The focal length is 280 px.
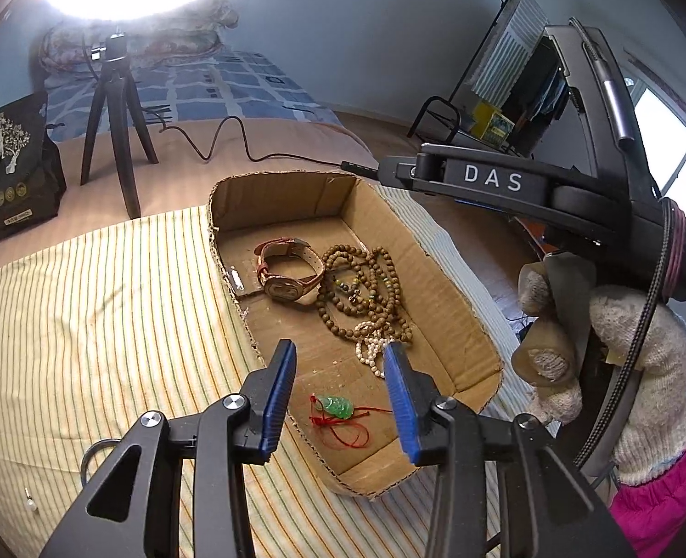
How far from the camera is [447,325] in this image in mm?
252

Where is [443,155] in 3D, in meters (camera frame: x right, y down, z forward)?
(0.040, -0.049, 0.100)

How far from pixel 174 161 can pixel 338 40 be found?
5.006ft

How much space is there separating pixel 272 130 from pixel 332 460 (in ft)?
1.640

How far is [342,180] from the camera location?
300 millimetres

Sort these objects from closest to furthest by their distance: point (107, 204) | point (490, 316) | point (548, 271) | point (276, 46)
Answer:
point (548, 271) → point (107, 204) → point (490, 316) → point (276, 46)

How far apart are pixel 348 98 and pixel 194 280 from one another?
1.832 m

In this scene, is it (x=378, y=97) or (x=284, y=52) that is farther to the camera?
(x=378, y=97)

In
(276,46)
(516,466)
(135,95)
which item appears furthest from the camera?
(276,46)

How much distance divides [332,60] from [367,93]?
378 mm

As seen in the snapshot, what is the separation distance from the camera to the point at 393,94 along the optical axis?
5.543 ft

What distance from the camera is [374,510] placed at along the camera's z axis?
15.9 cm

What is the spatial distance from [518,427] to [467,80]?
2.040 metres

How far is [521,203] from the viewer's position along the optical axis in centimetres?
8.0

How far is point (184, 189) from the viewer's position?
0.292m

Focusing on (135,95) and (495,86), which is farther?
(495,86)

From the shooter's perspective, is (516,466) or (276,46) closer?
(516,466)

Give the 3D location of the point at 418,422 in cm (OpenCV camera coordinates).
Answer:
(2.1, 4.0, 7.0)

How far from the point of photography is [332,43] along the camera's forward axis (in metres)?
1.216

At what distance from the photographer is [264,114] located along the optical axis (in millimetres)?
517

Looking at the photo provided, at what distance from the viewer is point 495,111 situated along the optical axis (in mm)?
1586

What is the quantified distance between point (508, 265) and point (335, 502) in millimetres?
1300

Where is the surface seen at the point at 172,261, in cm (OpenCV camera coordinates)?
(-15.6, -1.6, 22.6)
